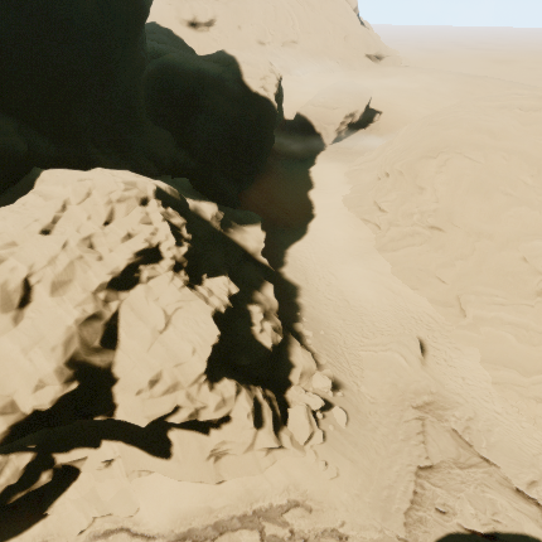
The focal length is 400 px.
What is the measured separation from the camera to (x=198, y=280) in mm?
19174

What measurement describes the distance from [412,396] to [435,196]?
14095 mm

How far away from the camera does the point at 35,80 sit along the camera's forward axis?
22072 millimetres

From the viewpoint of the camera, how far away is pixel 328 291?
3031 centimetres

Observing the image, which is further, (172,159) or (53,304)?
(172,159)

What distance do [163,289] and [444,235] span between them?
20.6m

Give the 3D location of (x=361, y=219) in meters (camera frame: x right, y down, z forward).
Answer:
(7.74, -4.60, 35.58)

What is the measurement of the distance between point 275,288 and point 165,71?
24756mm

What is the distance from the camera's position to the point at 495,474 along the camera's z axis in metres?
19.3

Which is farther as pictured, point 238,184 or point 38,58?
point 238,184

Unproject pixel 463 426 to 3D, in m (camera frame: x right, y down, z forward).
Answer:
(9.34, 7.52, 21.24)

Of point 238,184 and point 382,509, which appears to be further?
point 238,184

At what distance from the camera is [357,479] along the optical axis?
18.5m

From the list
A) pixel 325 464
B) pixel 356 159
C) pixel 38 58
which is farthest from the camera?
pixel 356 159

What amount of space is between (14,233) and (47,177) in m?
5.67

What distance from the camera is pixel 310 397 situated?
19967 mm

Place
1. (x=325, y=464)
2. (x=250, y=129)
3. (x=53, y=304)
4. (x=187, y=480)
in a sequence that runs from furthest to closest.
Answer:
(x=250, y=129)
(x=325, y=464)
(x=187, y=480)
(x=53, y=304)

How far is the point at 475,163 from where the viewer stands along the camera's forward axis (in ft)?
86.4

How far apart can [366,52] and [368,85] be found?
12123 mm

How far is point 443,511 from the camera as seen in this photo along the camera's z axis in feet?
58.8

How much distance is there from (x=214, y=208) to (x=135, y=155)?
872 centimetres

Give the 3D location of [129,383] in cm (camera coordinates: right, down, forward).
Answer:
(-486, 378, 1375)

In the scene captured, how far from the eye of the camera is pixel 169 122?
3719 centimetres
